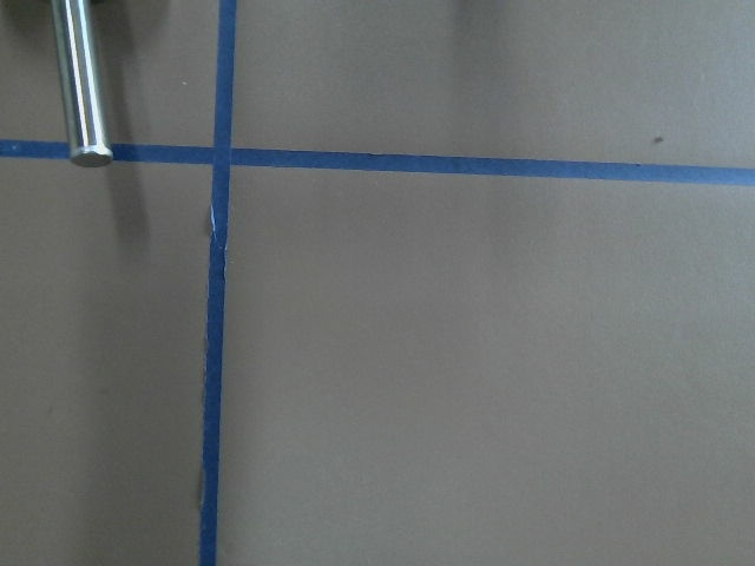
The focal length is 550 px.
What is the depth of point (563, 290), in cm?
32.9
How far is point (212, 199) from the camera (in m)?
0.32
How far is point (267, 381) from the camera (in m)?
0.32
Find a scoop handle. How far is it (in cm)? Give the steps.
Location: (80, 78)
Opposite edges: (62, 85), (99, 80)
Size in pixels = √((99 − 62)² + (85 − 80)²) = 37 px
Actual size ≈ 1.7 cm
Distance from the camera = focal length × actual size / size in pixels = 550 × 1.7 / 37 = 25.3 cm
